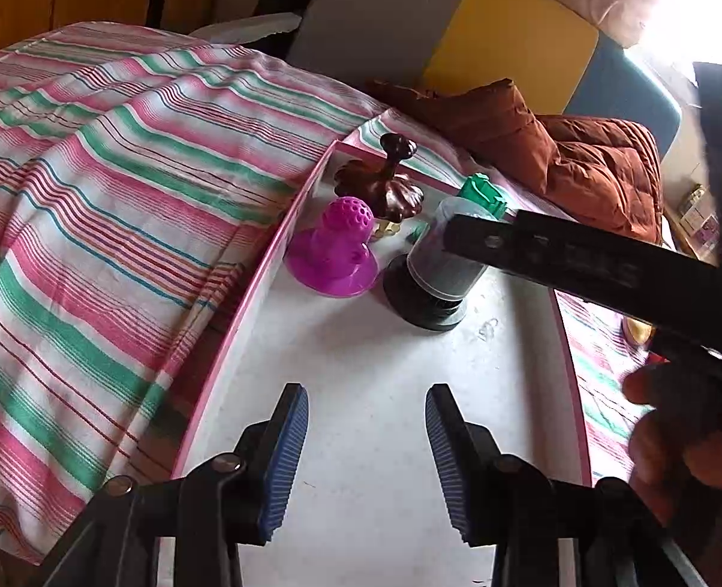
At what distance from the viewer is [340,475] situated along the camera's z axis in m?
0.147

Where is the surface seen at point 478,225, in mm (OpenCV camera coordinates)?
(50, -29, 149)

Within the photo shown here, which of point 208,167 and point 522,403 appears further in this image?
point 208,167

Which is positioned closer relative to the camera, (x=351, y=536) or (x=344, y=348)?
(x=351, y=536)

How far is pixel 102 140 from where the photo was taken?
9.00 inches

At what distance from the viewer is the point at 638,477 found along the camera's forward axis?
0.093 metres

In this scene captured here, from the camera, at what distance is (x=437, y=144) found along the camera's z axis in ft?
1.357

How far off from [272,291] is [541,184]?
0.380 meters

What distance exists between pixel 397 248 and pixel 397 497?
16.4cm

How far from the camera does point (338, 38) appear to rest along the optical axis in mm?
828

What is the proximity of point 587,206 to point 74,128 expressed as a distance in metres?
0.604

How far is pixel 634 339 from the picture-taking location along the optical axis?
0.306 m

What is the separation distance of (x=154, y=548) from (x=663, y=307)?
5.34 inches

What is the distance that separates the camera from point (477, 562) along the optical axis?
13.4 centimetres

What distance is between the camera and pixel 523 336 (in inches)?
9.54

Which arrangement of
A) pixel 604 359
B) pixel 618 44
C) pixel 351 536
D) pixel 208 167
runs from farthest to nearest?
pixel 618 44
pixel 604 359
pixel 208 167
pixel 351 536

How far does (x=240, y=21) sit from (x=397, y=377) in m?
0.835

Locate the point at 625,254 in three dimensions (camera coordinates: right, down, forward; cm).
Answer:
(7.0, -1.0, 8.0)

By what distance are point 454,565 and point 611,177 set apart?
57.1 centimetres

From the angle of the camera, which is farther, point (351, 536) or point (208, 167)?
point (208, 167)

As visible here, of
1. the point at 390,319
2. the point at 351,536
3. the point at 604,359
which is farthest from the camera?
the point at 604,359

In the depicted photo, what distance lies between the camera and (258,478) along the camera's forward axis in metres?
0.074

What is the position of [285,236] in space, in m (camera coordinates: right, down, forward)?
(-0.043, -0.032, 0.204)
